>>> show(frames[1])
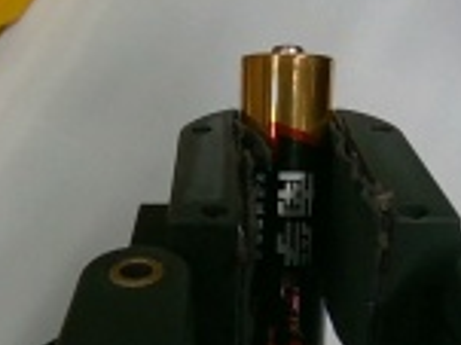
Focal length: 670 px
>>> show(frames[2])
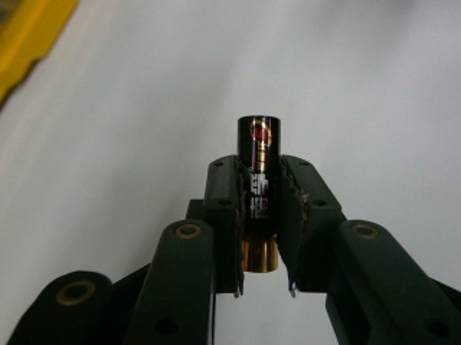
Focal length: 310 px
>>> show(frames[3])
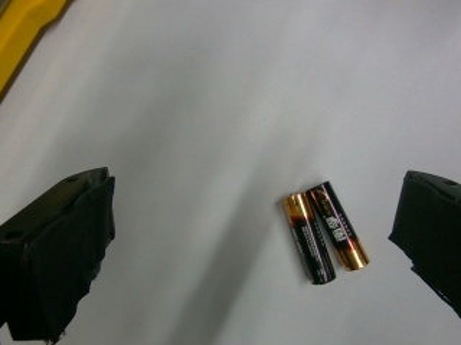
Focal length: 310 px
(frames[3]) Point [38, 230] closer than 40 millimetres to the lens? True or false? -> False
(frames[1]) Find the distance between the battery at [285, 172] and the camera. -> 88 millimetres
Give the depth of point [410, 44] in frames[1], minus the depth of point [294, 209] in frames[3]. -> 100 millimetres
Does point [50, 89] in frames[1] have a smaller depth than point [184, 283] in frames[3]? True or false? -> False
